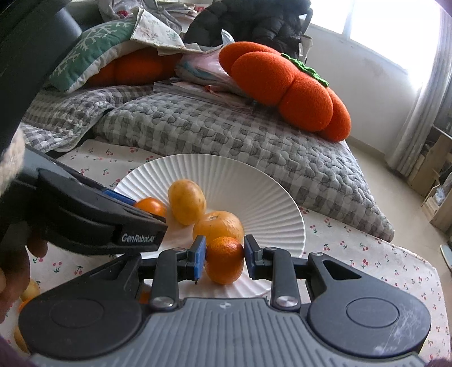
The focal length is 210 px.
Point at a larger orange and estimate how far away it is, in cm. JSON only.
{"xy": [219, 224], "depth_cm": 19.1}
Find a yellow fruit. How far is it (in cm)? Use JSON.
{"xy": [187, 201], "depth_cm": 21.4}
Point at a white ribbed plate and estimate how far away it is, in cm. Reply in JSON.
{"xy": [254, 181], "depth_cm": 28.0}
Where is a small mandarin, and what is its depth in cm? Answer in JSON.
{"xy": [225, 260], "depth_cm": 12.7}
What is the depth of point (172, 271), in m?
0.077
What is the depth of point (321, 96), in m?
0.348
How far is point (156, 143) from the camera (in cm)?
34.2
